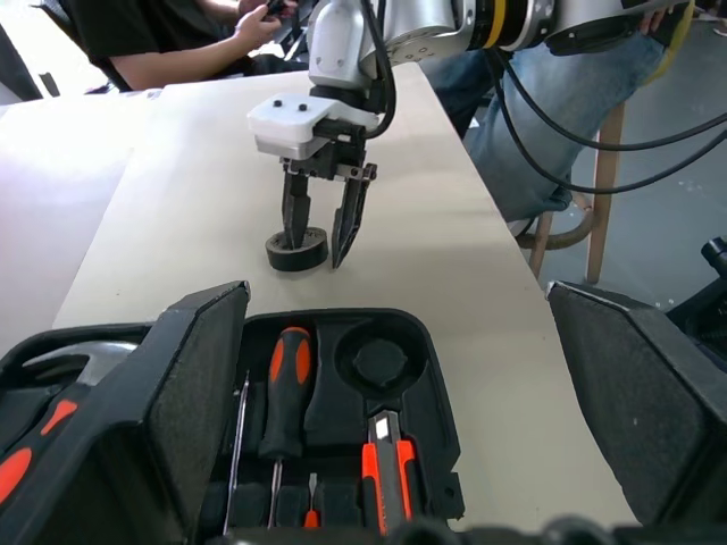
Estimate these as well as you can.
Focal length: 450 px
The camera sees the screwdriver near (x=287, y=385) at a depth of 262 millimeters.
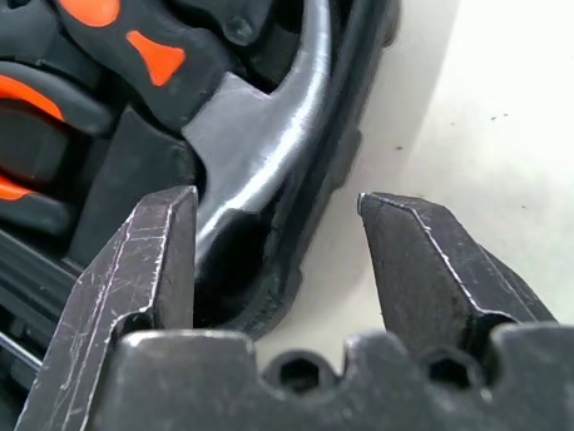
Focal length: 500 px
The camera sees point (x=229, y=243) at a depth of 134 millimeters.
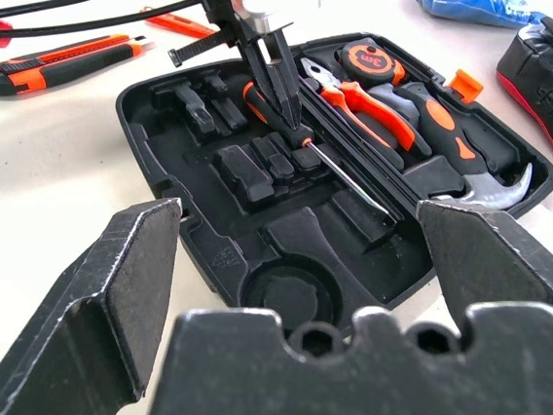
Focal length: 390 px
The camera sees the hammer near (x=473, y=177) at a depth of 288 millimeters.
